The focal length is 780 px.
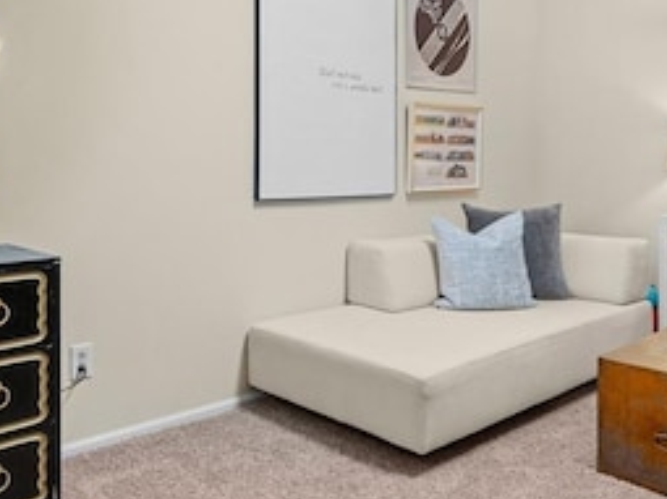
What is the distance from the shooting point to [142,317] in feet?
9.68

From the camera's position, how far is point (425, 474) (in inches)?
106

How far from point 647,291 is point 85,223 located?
2813 mm

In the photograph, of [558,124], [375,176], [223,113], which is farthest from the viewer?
[558,124]

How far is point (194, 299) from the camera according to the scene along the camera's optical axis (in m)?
3.11

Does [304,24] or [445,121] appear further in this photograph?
[445,121]

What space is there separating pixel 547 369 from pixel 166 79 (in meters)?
1.88

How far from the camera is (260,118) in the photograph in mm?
3247

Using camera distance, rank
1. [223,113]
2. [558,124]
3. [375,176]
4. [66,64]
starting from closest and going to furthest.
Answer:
[66,64]
[223,113]
[375,176]
[558,124]

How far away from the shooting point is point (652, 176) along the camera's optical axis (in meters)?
4.48

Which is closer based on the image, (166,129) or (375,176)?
(166,129)

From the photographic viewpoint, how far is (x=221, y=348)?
10.6ft

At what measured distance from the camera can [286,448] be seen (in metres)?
2.91

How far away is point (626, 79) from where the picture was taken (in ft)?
14.8

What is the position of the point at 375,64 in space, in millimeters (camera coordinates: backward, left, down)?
(-3722, -199, -910)

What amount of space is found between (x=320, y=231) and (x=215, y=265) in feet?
1.95

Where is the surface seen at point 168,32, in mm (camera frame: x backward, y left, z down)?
(-2908, 636, -840)

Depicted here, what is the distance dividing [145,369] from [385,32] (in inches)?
77.3

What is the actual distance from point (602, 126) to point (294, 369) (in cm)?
261

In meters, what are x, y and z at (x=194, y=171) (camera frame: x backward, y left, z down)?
(-3.06, 0.55, -0.32)

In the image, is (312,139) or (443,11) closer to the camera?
(312,139)

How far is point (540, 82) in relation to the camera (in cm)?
480

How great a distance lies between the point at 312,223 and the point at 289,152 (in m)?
0.36
